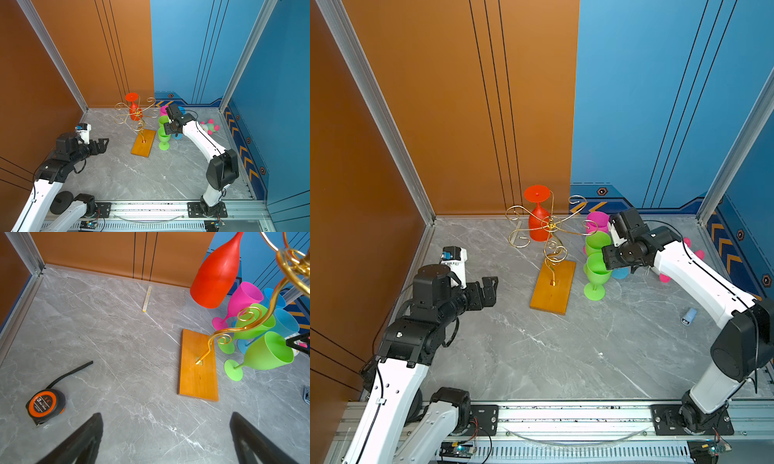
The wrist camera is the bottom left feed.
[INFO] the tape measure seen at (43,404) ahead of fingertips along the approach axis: 12.3 cm
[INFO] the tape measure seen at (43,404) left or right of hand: left
